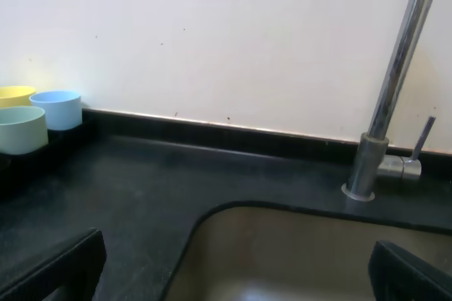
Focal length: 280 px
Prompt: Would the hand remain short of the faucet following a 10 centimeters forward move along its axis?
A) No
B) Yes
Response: B) Yes

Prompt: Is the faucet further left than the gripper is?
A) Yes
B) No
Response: B) No

